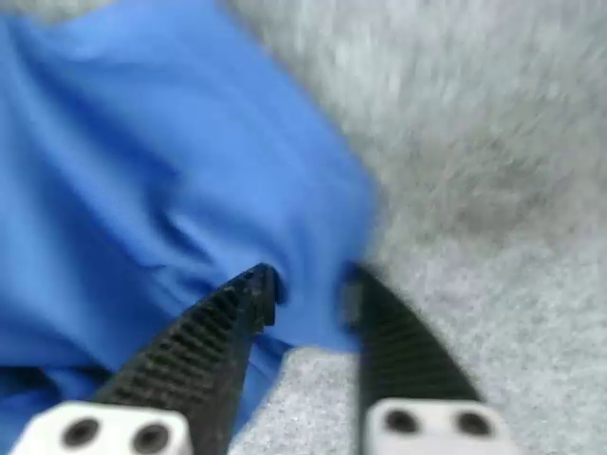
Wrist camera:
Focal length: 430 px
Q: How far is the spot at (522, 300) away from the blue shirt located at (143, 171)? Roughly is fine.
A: Roughly 13 cm
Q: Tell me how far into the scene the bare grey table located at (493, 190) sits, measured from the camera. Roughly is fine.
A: Roughly 12 cm
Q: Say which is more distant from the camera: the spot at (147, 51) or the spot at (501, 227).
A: The spot at (501, 227)
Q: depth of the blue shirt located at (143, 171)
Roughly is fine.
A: Roughly 12 cm
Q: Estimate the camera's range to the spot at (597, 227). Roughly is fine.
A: Roughly 13 cm
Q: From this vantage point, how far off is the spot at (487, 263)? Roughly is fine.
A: Roughly 14 cm
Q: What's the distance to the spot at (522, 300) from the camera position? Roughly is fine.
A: Roughly 14 cm
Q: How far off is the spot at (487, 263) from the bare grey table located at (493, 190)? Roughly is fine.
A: Roughly 3 cm
